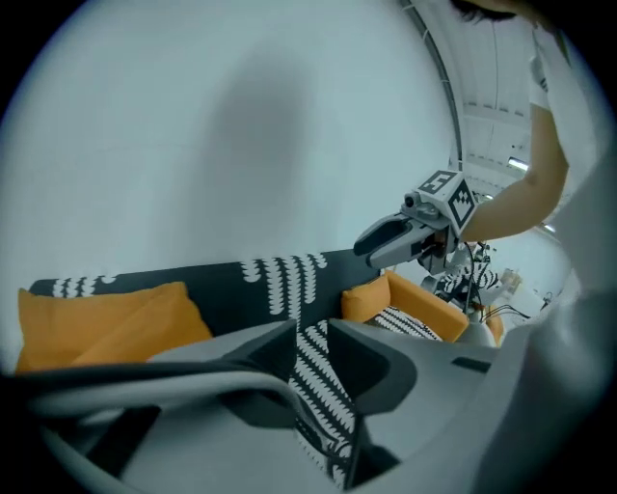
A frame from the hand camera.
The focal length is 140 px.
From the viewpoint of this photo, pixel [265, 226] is 42.6 centimetres away.
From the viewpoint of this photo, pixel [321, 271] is 55.5 centimetres away.
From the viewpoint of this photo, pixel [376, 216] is 76.0 centimetres away.
